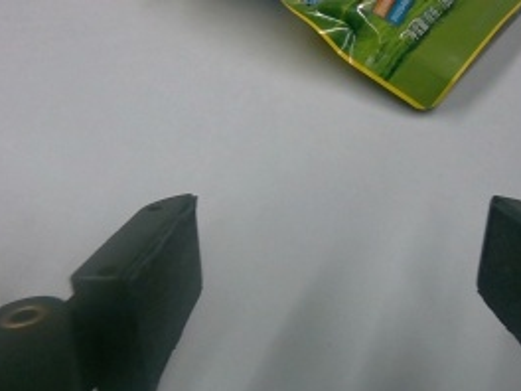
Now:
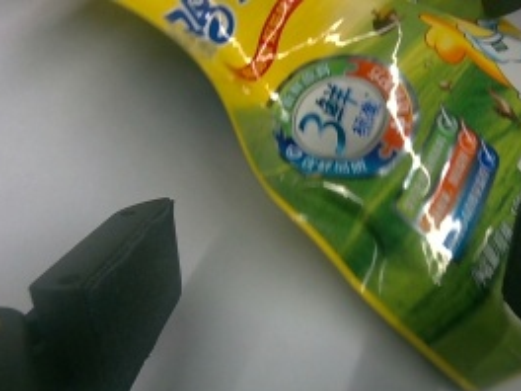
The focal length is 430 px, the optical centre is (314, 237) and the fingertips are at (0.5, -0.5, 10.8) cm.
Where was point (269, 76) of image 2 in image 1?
out of view
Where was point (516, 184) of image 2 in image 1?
out of view
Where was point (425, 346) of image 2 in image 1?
[386, 82]
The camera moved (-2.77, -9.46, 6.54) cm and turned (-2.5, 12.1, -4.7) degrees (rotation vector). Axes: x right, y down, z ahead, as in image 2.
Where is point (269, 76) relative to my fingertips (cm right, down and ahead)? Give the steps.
Same point in image 1: out of view, so can't triangulate
Estimated depth ~ 12.0 cm
Right of the camera = (x - centre x) * depth / focal length = (269 - 314) * 12.0 / 430 = -1.3 cm
Down from the camera = (y - centre y) * depth / focal length = (76 - 237) * 12.0 / 430 = -4.5 cm
From the fingertips = (right, down, depth) - fingertips = (-1.3, -4.5, 12.0) - (0.5, -0.5, 10.8) = (-1.8, -4.0, 1.2) cm
Between the fingers? no
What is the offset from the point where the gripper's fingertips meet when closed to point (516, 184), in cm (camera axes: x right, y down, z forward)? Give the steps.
Same point in image 1: out of view, so can't triangulate
Estimated depth ~ 11.3 cm
Right of the camera = (x - centre x) * depth / focal length = (516 - 314) * 11.3 / 430 = 5.3 cm
Down from the camera = (y - centre y) * depth / focal length = (184 - 237) * 11.3 / 430 = -1.4 cm
From the fingertips = (right, down, depth) - fingertips = (5.3, -1.4, 11.3) - (0.5, -0.5, 10.8) = (4.8, -0.9, 0.5) cm
Between the fingers? maybe
